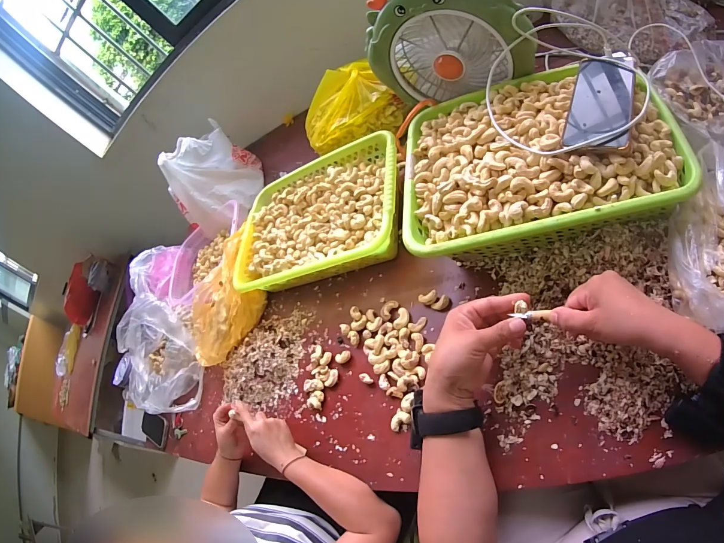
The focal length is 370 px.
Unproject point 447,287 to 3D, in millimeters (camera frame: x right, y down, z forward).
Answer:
(114, 21, 482)

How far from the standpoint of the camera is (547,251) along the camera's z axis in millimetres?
395

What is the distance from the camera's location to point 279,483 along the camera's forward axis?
58.3 cm

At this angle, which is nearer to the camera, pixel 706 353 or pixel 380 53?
pixel 706 353

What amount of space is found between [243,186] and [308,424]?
61.1 cm

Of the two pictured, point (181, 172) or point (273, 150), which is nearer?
point (181, 172)

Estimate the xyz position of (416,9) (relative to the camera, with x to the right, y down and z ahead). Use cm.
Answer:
(5.8, -36.6, 41.4)

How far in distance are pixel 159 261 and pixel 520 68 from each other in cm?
96.7

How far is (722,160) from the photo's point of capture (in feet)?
0.57

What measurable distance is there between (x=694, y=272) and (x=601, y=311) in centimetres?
10.0

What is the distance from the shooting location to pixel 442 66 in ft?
1.54

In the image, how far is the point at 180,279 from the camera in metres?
0.90

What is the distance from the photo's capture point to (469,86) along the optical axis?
1.635 ft

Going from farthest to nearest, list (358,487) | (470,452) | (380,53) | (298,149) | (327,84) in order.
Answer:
(298,149) → (327,84) → (380,53) → (358,487) → (470,452)

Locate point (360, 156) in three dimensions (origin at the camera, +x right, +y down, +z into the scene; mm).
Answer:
(-6, -199, 617)

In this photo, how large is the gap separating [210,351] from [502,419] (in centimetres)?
54.8

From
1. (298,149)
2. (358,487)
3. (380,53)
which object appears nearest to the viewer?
(358,487)

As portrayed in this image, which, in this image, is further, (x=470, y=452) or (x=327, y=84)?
(x=327, y=84)

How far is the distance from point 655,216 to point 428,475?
379mm

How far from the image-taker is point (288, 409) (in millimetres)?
551

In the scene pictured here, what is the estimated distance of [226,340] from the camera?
655 millimetres

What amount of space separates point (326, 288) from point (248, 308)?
0.17 meters

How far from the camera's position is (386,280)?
1.784 ft
